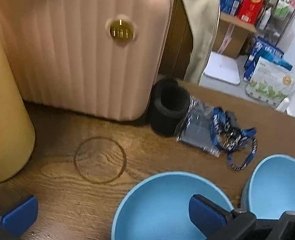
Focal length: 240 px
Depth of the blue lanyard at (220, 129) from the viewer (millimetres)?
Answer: 388 mm.
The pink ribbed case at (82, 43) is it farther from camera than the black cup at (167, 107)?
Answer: No.
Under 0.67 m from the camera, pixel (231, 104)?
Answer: Yes.
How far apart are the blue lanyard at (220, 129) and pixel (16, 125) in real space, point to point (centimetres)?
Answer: 30.9 cm.
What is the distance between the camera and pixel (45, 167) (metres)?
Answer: 0.315 m.
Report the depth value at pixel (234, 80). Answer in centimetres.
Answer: 162.7 cm.
